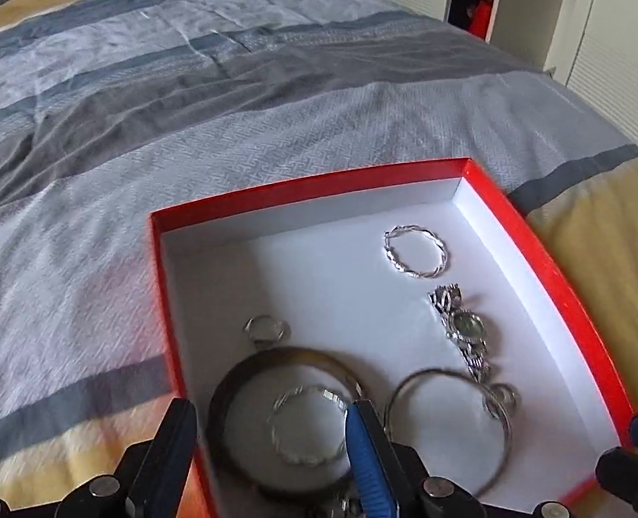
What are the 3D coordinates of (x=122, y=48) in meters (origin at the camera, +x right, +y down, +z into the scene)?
(-0.271, -0.316, 0.483)

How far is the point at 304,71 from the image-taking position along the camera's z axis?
1.333ft

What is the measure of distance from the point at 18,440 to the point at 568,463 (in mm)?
287

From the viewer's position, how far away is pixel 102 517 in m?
0.058

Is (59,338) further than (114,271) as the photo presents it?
No

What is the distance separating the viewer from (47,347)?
0.592ft

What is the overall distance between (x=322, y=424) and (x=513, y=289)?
0.487 feet

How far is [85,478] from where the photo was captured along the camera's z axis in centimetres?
13.8

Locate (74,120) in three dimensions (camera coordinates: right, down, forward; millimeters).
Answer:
(-237, -147, 336)

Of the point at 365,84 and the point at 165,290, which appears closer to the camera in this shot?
the point at 165,290

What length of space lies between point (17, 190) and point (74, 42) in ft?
1.477

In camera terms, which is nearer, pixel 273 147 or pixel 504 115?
pixel 273 147

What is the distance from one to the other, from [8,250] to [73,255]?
0.060 meters

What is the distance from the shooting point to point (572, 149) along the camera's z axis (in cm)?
35.6

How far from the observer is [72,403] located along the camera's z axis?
0.161 m

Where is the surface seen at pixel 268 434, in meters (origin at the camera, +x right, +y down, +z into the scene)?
(-0.021, 0.077, 0.167)

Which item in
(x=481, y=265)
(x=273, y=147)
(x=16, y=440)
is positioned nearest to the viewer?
(x=16, y=440)

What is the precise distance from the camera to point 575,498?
0.430 ft

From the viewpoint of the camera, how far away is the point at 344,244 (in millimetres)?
242

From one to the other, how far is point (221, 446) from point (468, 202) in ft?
0.712

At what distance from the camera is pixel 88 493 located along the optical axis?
0.207 ft

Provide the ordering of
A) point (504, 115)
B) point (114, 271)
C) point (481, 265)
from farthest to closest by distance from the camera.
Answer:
point (504, 115) > point (481, 265) > point (114, 271)

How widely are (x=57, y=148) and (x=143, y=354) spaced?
0.784 ft
